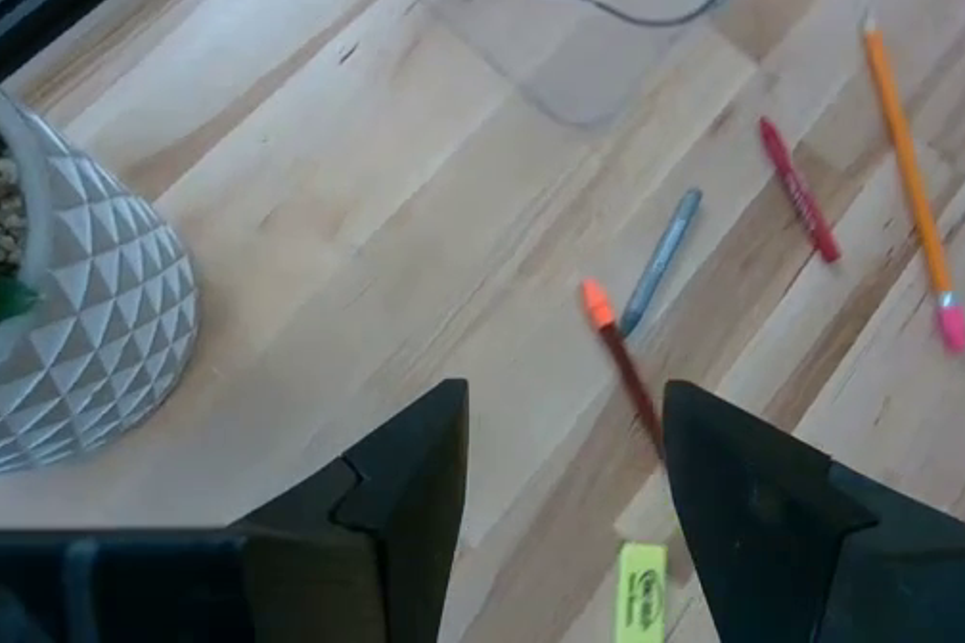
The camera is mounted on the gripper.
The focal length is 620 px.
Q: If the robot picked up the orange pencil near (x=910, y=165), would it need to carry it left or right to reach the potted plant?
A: Left.
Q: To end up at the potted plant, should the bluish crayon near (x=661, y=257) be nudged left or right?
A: Left.
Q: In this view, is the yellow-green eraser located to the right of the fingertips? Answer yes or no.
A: Yes.
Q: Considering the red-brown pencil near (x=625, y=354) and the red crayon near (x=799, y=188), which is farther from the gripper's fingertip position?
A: The red crayon.
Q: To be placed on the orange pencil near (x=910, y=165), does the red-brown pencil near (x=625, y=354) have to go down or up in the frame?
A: Up.
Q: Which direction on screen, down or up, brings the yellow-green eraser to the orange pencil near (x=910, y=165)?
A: Up.
